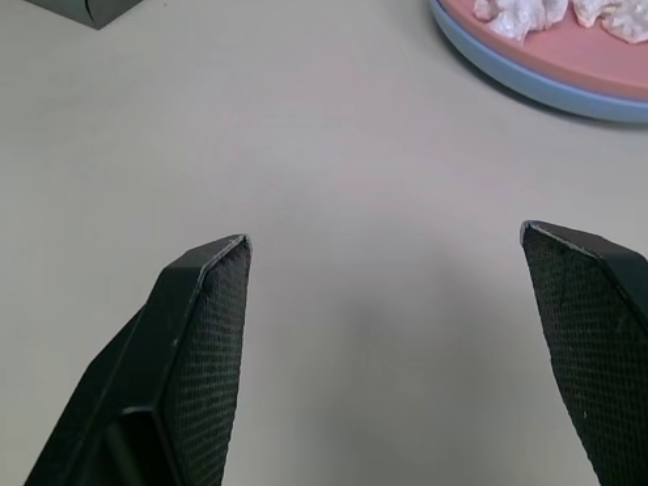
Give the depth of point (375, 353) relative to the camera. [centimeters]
Looks like 15.7 cm.
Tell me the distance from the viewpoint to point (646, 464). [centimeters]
The camera is 6.3 cm from point (646, 464).
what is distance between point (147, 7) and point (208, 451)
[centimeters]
Straight line: 28.3 cm.
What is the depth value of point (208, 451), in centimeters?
Somewhere near 7.2 cm.
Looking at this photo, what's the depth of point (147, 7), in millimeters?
Around 288 mm.
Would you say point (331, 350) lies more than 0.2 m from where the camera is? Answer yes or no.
No
